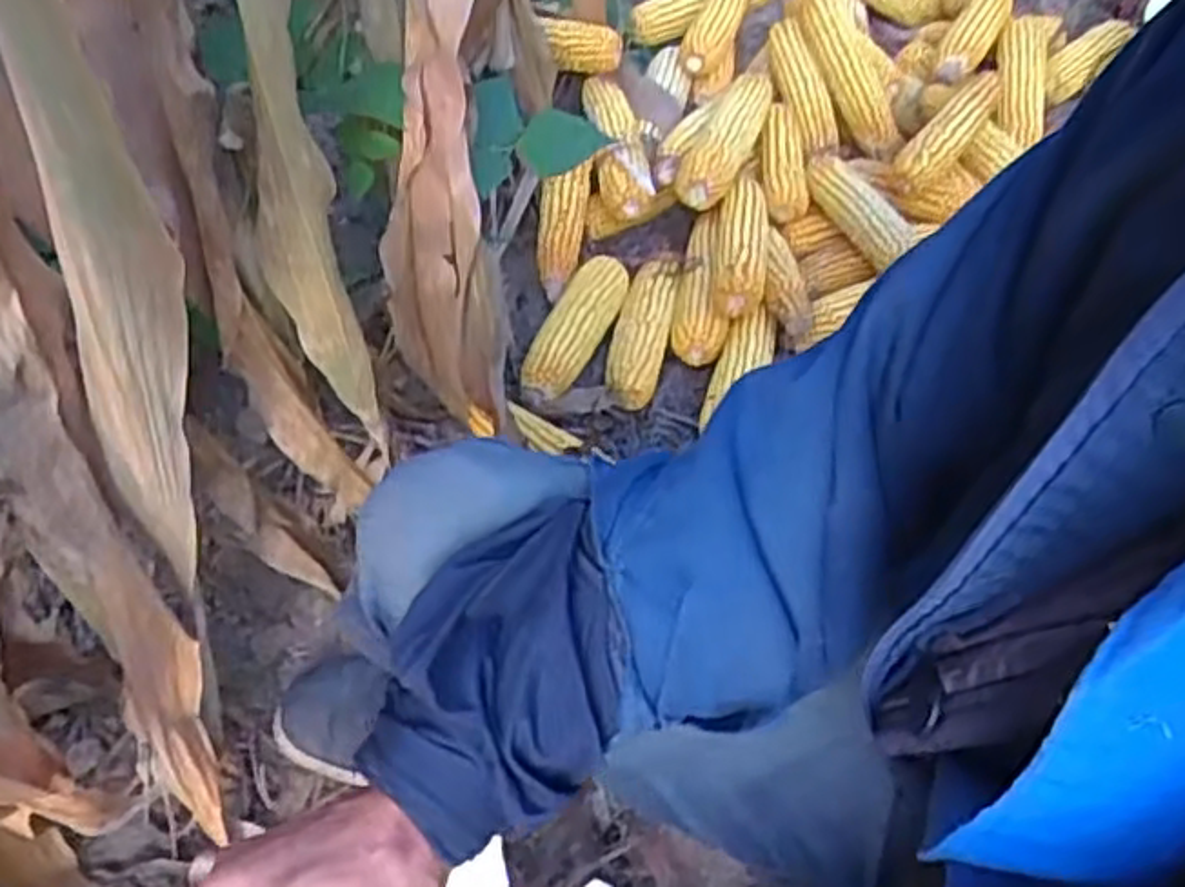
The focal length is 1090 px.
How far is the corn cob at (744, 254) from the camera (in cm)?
114.3
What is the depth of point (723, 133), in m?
1.175
